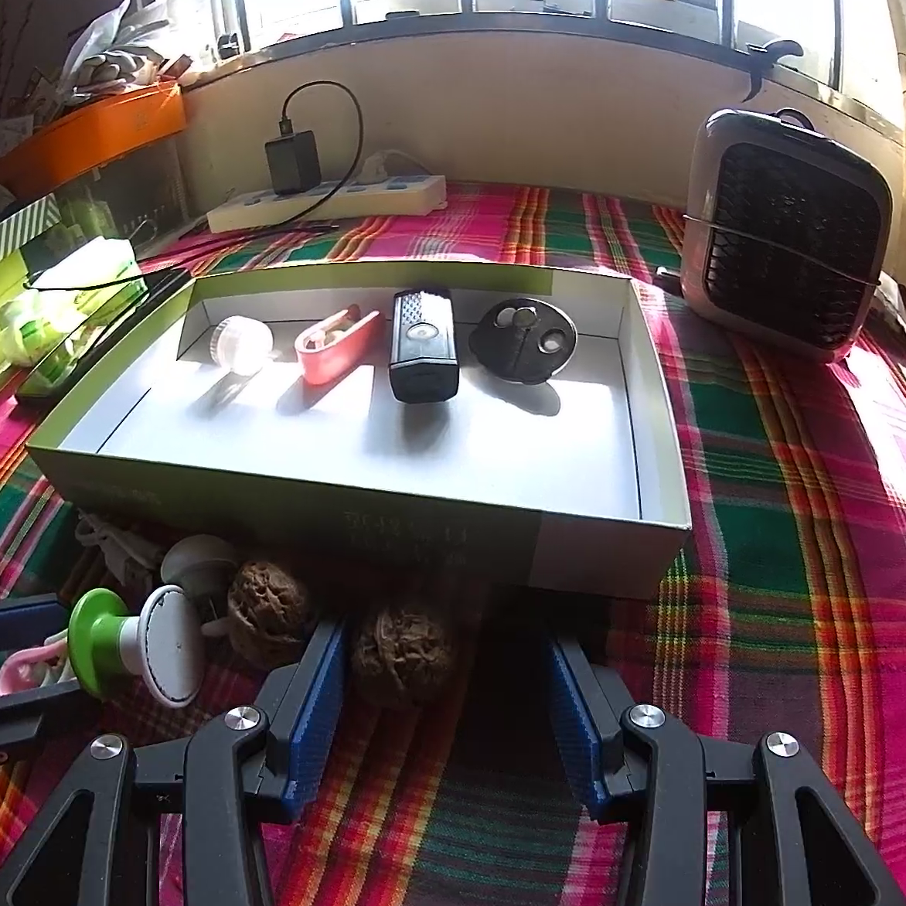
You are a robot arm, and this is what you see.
Input: If the translucent round cap @ x=242, y=344 is struck on the side facing toward the wrinkled brown walnut, which way does it get knocked from the camera's view, right or left?
Output: Left
Input: If the wrinkled brown walnut and the black round disc were slid sideways until both sat on one line of sight from the camera, which would block the view of the other, the black round disc or the wrinkled brown walnut?
Output: The wrinkled brown walnut
Input: If the red clip were nudged slightly to the right in the image, would the gap between it and the black round disc in the photo shrink?
Output: Yes
Input: If you cut the photo vertically between the translucent round cap @ x=242, y=344 and the black rectangular lamp, would the black rectangular lamp be on the right-hand piece?
Output: Yes
Input: Reading the photo as a north-up map, which of the wrinkled brown walnut or the red clip would you reach first when walking in from its southern edge?
Output: The wrinkled brown walnut
